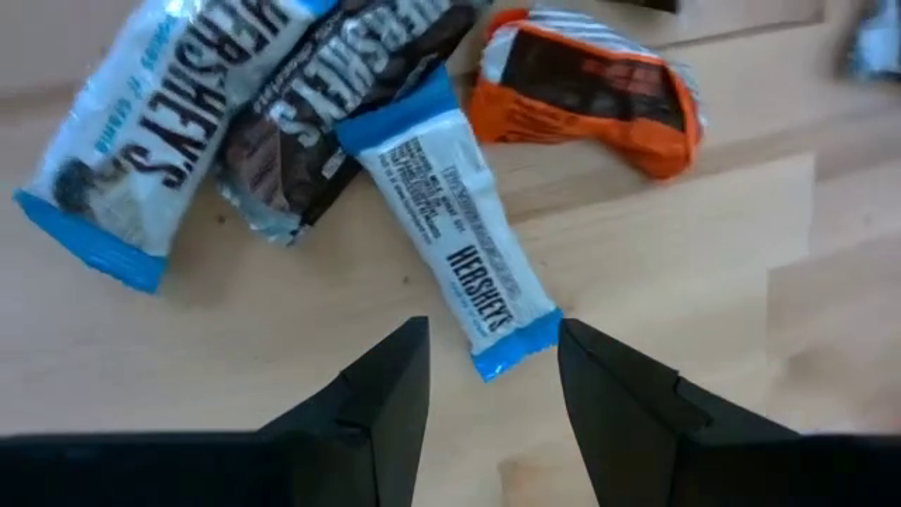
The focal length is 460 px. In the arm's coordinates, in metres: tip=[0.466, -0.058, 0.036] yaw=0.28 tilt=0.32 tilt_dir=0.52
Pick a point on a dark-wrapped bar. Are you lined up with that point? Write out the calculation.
Dark-wrapped bar: at (338, 104)
Going straight down, the gripper lands at: (460, 298)
Error right in the picture ~ -0.032 m
Error up in the picture ~ 0.054 m
Picture right, in the arm's axes = (cos(yaw), sin(yaw)) = (cos(0.28), sin(0.28)) = (0.961, 0.276)
Picture up, in the arm's axes = (-sin(yaw), cos(yaw)) = (-0.276, 0.961)
Move = error right * picture right + error up * picture up = -0.032 * (0.961, 0.276) + 0.054 * (-0.276, 0.961) = (-0.046, 0.043) m
New position = tip + move = (0.466, -0.058) + (-0.046, 0.043) = (0.420, -0.015) m
Distance to move = sqrt((-0.046)**2 + 0.043**2) = 0.063 m
Lined up (within 0.02 m)? 0.063 >= 0.02, so no
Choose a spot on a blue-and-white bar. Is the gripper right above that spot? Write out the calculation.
Blue-and-white bar: at (449, 252)
Going straight down, the gripper lands at: (460, 298)
Error right in the picture ~ -0.004 m
Error up in the picture ~ 0.015 m
Picture right, in the arm's axes = (cos(yaw), sin(yaw)) = (cos(0.28), sin(0.28)) = (0.961, 0.276)
Picture up, in the arm's axes = (-sin(yaw), cos(yaw)) = (-0.276, 0.961)
Move = error right * picture right + error up * picture up = -0.004 * (0.961, 0.276) + 0.015 * (-0.276, 0.961) = (-0.008, 0.013) m
New position = tip + move = (0.466, -0.058) + (-0.008, 0.013) = (0.458, -0.045) m
Distance to move = sqrt((-0.008)**2 + 0.013**2) = 0.015 m
Lined up (within 0.02 m)? 0.015 < 0.02, so yes
